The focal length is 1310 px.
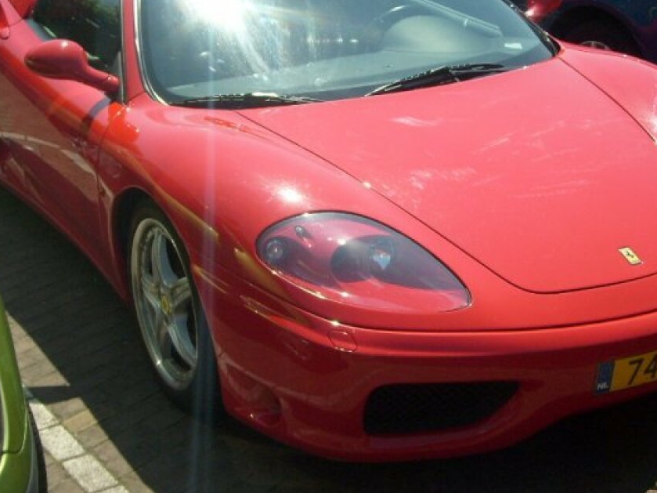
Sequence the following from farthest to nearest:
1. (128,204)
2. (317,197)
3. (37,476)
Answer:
1. (128,204)
2. (317,197)
3. (37,476)

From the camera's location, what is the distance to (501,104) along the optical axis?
3970 mm

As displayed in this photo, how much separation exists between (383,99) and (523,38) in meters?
0.82

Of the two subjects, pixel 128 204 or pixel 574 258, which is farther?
pixel 128 204

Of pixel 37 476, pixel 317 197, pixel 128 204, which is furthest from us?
pixel 128 204

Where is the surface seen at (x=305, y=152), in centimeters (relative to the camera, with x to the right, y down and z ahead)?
(-6, -26, 359)

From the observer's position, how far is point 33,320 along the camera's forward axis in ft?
15.2

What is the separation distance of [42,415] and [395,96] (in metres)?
1.44

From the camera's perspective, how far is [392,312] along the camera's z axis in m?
3.11

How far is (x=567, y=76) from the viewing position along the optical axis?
424cm

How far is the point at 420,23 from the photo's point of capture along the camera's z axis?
14.9ft

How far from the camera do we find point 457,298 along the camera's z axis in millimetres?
3140

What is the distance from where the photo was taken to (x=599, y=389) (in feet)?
10.3

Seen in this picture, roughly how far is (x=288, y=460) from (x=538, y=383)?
0.85 metres

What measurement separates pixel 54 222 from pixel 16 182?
1.55 ft

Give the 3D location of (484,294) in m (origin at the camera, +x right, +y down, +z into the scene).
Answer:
(0.38, 0.11, 3.15)

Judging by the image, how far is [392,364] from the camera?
305cm

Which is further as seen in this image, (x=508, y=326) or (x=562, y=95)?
(x=562, y=95)

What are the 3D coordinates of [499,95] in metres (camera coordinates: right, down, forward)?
(0.53, -0.47, 4.05)

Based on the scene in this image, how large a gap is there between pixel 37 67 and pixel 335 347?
169 centimetres

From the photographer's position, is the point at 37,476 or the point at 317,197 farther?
the point at 317,197

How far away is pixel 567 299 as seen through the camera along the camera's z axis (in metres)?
3.17

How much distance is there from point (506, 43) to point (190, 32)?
109 cm
